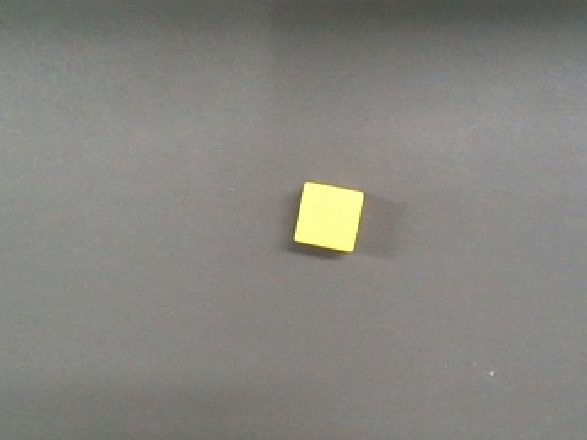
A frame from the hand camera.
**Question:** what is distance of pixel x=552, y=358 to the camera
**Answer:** Around 0.570 m

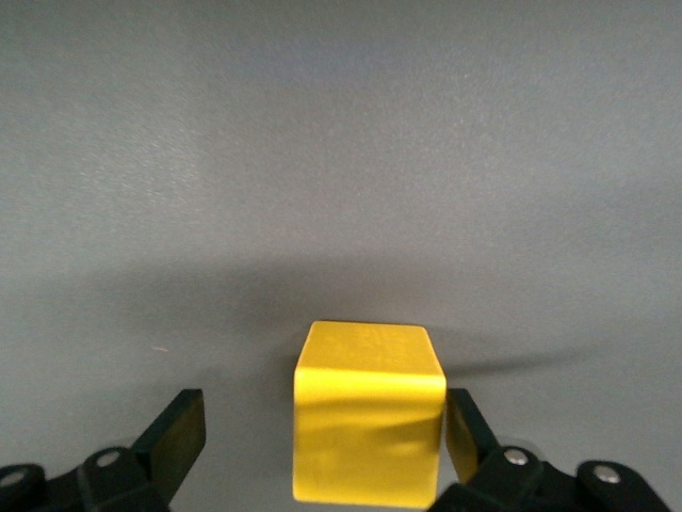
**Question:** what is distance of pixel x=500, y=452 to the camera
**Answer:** Around 0.106 m

